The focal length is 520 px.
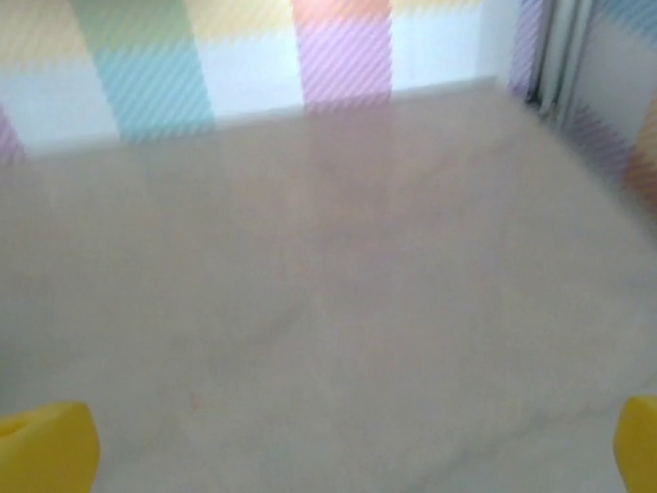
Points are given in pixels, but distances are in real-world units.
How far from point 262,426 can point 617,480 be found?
6.75 inches

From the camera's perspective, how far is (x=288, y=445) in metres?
0.262

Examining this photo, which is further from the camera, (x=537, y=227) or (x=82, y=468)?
(x=537, y=227)

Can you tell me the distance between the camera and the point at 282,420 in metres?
0.273

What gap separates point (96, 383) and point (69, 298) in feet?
0.252

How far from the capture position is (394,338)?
30.4 cm

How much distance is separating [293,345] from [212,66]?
284mm

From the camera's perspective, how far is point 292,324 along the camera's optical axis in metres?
0.318

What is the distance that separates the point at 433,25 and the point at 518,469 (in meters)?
0.392

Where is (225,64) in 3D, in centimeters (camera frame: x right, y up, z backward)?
(-9.2, 16.5, -46.8)

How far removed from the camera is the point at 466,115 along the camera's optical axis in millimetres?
481

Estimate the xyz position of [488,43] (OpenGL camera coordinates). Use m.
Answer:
(0.158, 0.201, -0.500)

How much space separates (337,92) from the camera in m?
0.504

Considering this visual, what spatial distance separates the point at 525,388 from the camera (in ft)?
0.899

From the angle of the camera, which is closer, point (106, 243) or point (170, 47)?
point (106, 243)

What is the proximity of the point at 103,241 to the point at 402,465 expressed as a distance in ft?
0.871

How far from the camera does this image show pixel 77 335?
1.062ft

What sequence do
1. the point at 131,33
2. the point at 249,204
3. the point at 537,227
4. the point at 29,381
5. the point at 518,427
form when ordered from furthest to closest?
the point at 131,33
the point at 249,204
the point at 537,227
the point at 29,381
the point at 518,427

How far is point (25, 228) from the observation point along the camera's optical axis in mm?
405

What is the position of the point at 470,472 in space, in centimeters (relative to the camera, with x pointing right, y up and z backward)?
(6.7, -10.7, -24.5)

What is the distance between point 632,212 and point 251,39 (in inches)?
14.07

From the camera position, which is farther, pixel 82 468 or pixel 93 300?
pixel 93 300

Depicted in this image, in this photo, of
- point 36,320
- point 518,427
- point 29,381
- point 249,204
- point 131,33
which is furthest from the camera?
point 131,33
